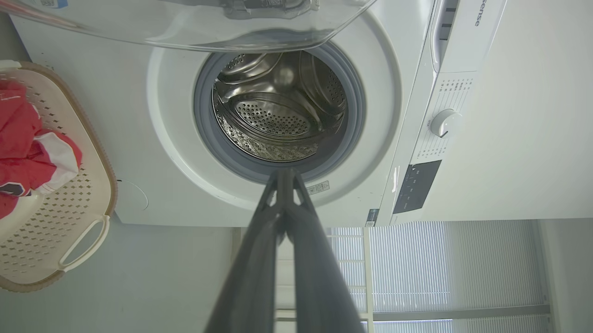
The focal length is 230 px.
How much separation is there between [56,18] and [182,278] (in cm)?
105.7

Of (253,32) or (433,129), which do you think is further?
(433,129)

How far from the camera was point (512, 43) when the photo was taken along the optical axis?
394mm

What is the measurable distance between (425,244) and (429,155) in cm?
154.6

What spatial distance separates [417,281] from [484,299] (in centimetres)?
44.3

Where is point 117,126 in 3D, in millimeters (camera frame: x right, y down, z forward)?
(-366, -70, 468)

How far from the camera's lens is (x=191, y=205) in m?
0.586

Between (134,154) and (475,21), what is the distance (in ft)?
2.321

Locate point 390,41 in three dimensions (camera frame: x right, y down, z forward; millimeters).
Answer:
(160, -196, 372)

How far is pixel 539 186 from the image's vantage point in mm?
596

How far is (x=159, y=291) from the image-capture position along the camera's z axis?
0.862m

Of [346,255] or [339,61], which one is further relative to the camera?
[346,255]

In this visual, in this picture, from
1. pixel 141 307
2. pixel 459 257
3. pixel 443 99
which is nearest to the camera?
pixel 443 99

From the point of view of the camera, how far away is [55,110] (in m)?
0.373

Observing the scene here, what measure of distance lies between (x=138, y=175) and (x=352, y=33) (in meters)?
0.552

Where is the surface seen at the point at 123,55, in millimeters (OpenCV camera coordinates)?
(-297, -185, 390)

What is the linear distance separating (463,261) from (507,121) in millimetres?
1655

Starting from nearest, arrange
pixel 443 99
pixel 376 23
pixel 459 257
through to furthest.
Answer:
pixel 376 23
pixel 443 99
pixel 459 257

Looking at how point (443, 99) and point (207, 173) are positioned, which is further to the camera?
point (207, 173)

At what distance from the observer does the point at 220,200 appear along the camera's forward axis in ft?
1.876

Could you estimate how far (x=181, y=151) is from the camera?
51.3 cm

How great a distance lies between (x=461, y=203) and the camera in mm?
628

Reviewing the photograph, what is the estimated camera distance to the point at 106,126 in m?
0.467
